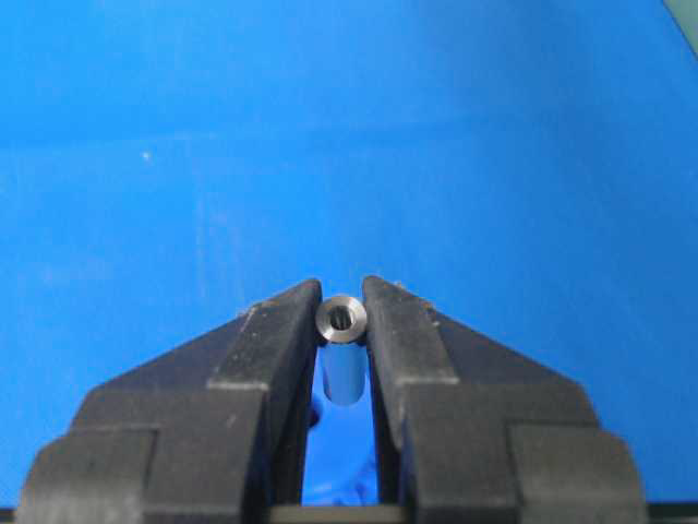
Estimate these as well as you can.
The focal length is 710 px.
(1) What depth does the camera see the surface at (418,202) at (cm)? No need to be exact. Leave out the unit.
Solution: 31
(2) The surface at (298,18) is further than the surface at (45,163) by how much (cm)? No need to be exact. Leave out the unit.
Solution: 6
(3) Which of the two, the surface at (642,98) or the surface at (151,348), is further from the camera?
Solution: surface at (642,98)
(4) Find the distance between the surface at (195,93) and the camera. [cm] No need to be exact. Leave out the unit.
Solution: 33
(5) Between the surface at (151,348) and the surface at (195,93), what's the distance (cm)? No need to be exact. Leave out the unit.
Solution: 13
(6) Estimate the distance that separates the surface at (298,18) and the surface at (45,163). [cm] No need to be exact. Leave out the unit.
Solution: 15
